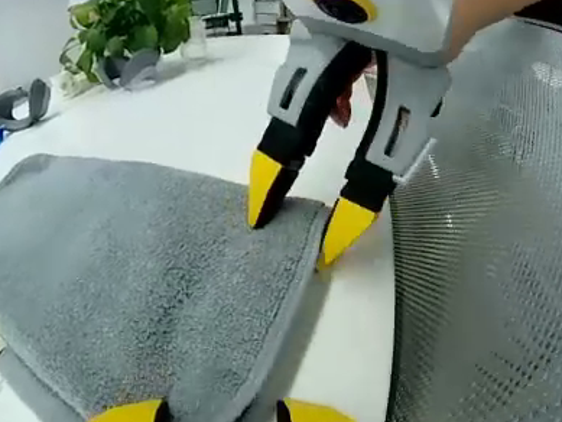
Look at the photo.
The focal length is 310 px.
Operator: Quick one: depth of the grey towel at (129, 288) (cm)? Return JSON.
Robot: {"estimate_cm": 14.1}
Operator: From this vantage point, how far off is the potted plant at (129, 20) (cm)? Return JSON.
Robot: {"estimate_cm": 56.6}
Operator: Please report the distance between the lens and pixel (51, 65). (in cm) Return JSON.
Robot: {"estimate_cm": 207.0}
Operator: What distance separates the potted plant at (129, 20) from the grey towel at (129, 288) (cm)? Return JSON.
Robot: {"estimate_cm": 71.5}
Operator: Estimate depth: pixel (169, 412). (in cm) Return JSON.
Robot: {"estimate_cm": 9.1}
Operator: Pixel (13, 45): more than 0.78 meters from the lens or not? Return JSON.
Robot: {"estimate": true}
